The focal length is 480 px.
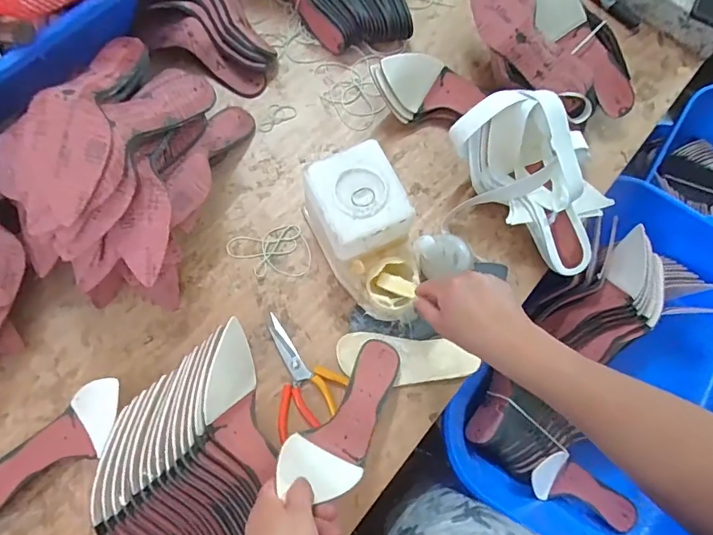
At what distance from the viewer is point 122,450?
0.515m

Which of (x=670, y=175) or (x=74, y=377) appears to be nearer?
(x=74, y=377)

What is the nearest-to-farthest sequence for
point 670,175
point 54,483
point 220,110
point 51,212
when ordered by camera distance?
1. point 51,212
2. point 54,483
3. point 220,110
4. point 670,175

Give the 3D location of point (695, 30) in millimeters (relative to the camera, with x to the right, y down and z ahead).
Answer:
(541, -378, 768)

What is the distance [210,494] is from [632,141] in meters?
0.776

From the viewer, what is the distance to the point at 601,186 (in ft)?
2.337

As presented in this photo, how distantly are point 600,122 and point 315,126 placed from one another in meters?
0.435

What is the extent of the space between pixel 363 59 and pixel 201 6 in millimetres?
257

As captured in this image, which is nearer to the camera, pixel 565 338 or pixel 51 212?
pixel 51 212

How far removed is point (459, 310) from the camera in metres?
0.464

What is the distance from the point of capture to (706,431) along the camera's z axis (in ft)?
1.165

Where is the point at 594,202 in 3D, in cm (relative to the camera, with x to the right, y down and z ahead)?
(31.0, -8.4, 62.7)

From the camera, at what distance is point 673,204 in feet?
2.688

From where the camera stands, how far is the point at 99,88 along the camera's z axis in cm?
53.5

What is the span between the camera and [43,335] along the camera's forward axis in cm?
61.6

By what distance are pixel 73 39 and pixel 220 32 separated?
0.198 meters

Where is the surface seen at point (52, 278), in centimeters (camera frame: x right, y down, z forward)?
(-39.9, 1.4, 62.8)

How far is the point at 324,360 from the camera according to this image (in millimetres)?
628

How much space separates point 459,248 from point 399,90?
0.792 ft

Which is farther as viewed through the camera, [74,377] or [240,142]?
[240,142]

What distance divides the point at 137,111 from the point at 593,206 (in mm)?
572

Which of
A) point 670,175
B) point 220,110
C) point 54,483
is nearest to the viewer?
point 54,483

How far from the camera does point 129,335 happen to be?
0.626 metres
